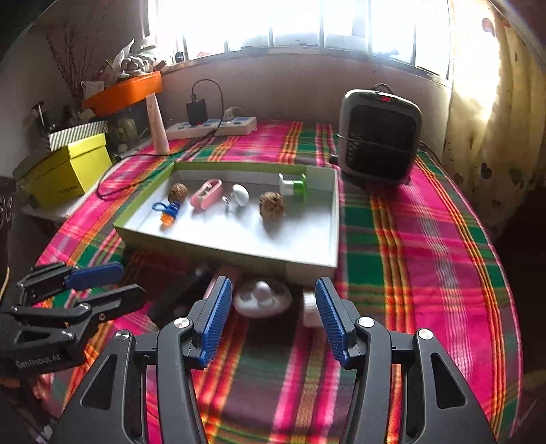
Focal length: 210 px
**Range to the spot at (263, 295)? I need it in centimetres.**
14.7

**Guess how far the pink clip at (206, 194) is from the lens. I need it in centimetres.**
26.1

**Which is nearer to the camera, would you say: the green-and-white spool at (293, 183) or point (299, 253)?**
point (299, 253)

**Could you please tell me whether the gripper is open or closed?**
It is open.

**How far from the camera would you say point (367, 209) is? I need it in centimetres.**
24.4

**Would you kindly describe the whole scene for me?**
A table with a bright plaid cloth stands in front of a window, with a shallow white tray with a green rim holding several small objects. More items lie on the cloth in front of the tray, and a dark-fronted device with a light casing stands to the right. Black gripper parts with blue tips reach in from the bottom and left, and a yellow box and an orange container are at the back left.

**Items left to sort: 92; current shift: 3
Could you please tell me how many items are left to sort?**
There are 92 items left to sort.

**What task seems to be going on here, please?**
Sorting small items on a table.

